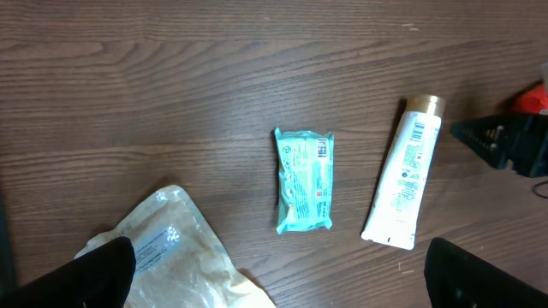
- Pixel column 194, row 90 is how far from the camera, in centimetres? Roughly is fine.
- About 34 cm from the camera.
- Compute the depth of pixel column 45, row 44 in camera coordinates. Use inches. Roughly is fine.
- 12 in or so.
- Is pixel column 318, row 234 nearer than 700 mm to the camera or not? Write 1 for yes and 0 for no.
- 1
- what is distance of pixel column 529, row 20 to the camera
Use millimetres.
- It's 446 mm away.
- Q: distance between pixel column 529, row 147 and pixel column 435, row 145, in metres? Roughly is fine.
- My estimate is 0.13 m.
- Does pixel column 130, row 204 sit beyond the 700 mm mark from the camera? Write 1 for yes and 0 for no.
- 0
